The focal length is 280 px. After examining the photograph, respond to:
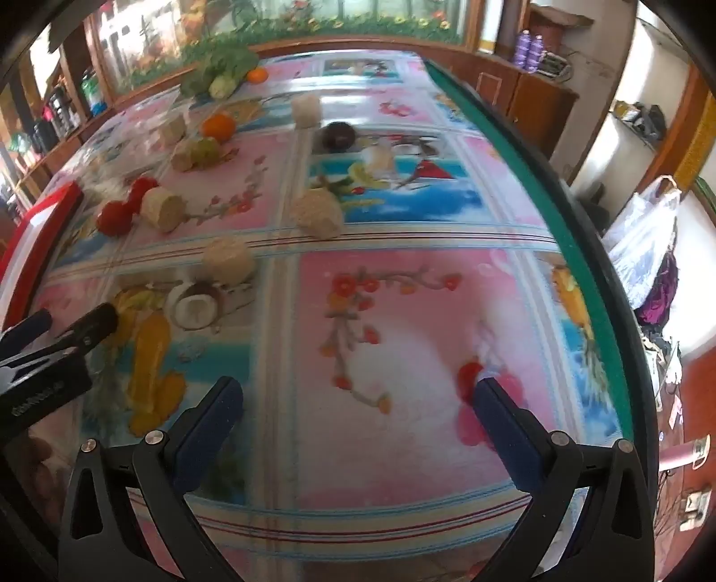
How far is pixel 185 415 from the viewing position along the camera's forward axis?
0.073 metres

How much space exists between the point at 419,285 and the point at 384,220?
4.8 centimetres

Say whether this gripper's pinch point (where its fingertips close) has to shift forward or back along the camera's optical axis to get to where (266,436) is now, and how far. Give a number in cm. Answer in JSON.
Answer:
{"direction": "back", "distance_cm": 3.0}

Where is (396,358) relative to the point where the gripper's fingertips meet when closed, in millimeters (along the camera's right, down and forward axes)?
(17, -10, -11)

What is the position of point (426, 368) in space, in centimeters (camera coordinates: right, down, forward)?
(3.1, 3.1, 11.6)

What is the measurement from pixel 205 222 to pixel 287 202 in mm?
58

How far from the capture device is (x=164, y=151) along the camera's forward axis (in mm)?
223

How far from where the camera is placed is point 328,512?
3.25 inches

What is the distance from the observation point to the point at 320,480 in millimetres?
90

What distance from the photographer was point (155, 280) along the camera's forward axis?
5.48 inches

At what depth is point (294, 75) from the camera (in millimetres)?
329

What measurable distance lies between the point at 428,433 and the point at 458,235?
0.369 ft

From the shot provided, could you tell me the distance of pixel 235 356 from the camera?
118 mm

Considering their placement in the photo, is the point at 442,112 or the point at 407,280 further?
the point at 442,112

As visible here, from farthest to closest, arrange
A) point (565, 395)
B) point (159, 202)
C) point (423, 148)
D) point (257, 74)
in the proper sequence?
point (257, 74)
point (423, 148)
point (159, 202)
point (565, 395)

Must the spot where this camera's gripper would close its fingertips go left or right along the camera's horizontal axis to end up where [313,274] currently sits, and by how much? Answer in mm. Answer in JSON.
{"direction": "left", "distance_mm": 23}

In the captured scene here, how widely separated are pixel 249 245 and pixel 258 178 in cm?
6.7

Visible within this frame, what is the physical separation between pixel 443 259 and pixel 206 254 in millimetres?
127

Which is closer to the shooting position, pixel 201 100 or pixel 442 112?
pixel 442 112

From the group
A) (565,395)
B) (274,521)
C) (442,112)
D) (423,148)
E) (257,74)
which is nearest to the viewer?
(274,521)

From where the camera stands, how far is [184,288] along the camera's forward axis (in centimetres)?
13.6

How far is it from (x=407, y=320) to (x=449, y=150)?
0.172 meters

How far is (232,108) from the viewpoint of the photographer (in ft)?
0.883

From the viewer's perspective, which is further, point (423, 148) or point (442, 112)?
point (442, 112)

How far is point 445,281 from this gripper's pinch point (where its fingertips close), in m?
0.066

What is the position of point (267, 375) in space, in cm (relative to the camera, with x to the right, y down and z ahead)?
(-3.9, 3.4, 11.4)

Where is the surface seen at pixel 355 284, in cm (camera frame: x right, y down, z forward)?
(0.0, -0.7, 13.8)
